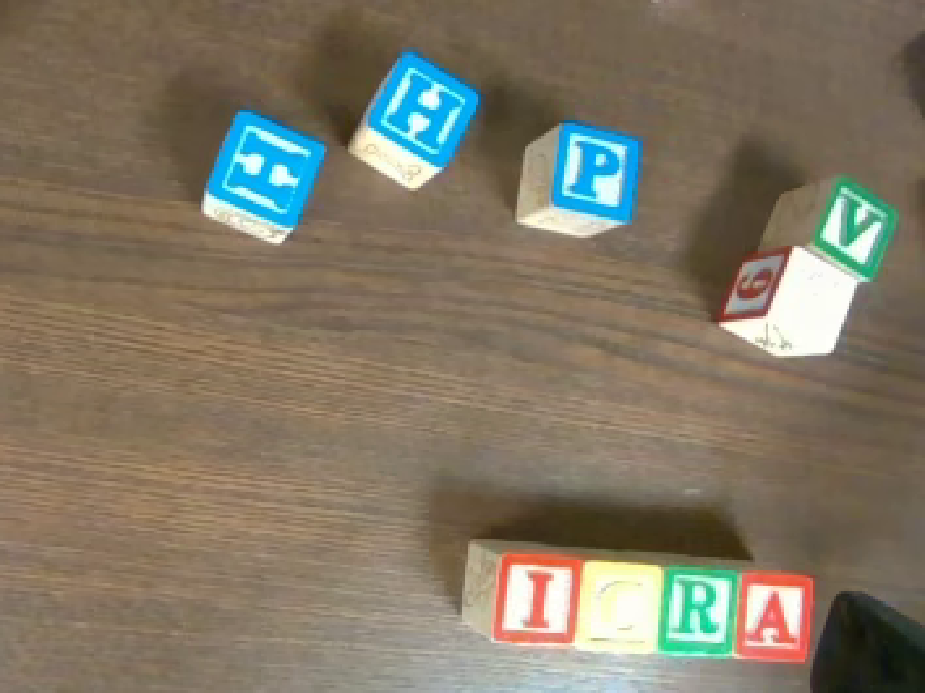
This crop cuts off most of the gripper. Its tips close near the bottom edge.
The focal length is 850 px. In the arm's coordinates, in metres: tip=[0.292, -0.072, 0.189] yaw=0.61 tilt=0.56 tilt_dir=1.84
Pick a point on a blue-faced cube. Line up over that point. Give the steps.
Blue-faced cube: pixel (259, 186)
Spot straight below the gripper: (221, 499)
Error right in the picture ≈ 0.008 m
Error up in the picture ≈ 0.101 m
Picture right, in the arm's axes = (cos(yaw), sin(yaw)) = (cos(0.61), sin(0.61)) = (0.820, 0.573)
Picture up, in the arm's axes = (-sin(yaw), cos(yaw)) = (-0.573, 0.820)
Move = error right × picture right + error up × picture up = 0.008 × (0.820, 0.573) + 0.101 × (-0.573, 0.820) = (-0.051, 0.087) m
Goal = tip + move = (0.292, -0.072) + (-0.051, 0.087) = (0.241, 0.015) m
Distance to move = √((-0.051)² + 0.087²) = 0.101 m
Already lined up (within 0.02 m)? 0.101 ≥ 0.02, so no
